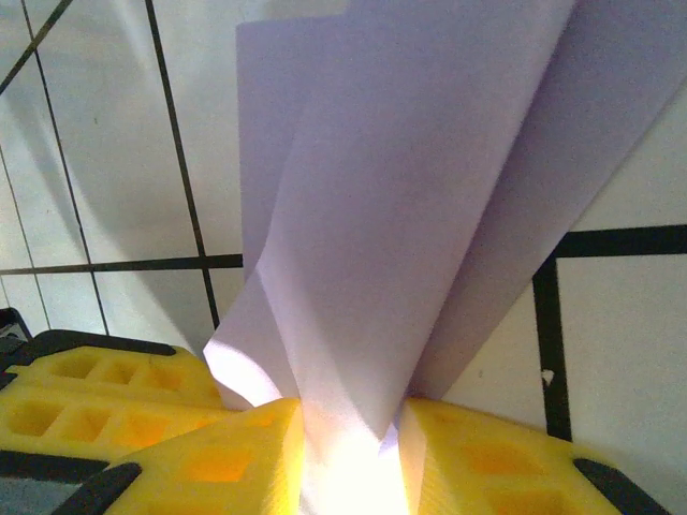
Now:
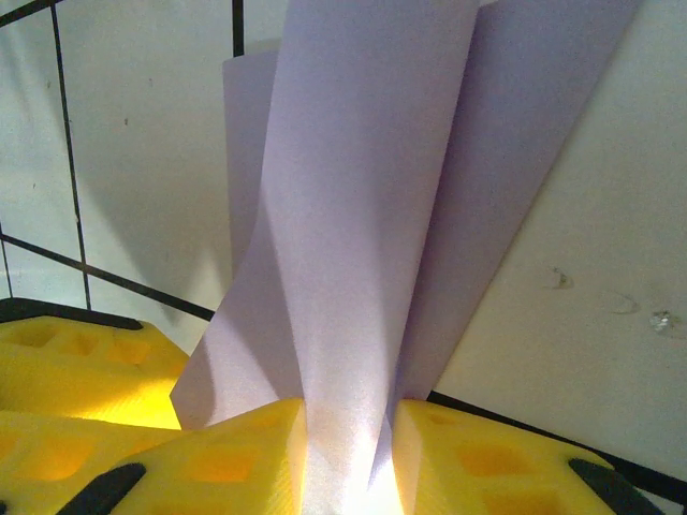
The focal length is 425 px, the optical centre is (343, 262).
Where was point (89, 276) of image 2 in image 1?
[95, 274]
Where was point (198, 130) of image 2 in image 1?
[143, 105]
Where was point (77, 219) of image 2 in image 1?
[79, 225]
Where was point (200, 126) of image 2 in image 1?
[144, 101]
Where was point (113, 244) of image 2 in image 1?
[105, 235]
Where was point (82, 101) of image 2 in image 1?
[67, 120]
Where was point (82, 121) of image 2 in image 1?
[69, 138]
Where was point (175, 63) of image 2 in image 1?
[120, 58]
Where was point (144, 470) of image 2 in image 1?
on the gripper
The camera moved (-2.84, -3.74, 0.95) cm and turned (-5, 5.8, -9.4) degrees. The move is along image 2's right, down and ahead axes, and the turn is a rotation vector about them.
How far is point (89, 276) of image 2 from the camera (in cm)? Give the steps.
Same point in image 1: (95, 274)
Lens distortion: small
With the camera's turn undone = (95, 274) rotated by (5, -5.8, 9.4) degrees = (37, 189)
Disparity in y = 189 - 276 = -87 px
Pixels from centre = 189 - 262 = -73 px
Depth = (focal length × move down - pixels from centre × move ahead) / disparity = (425 × (-3.74) - (-73) × 0.95) / (-87) = (-1589.5 - (-69.35)) / (-87) = -1520.15 / (-87) = 17.5 cm
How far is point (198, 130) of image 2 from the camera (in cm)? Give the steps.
Same point in image 1: (143, 105)
Lens distortion: small
With the camera's turn undone = (143, 105) rotated by (5, -5.8, 9.4) degrees = (113, 14)
Disparity in y = 14 - 130 = -116 px
Pixels from centre = 14 - 262 = -248 px
Depth = (focal length × move down - pixels from centre × move ahead) / disparity = (425 × (-3.74) - (-248) × 0.95) / (-116) = (-1589.5 - (-235.6)) / (-116) = -1353.9 / (-116) = 11.7 cm
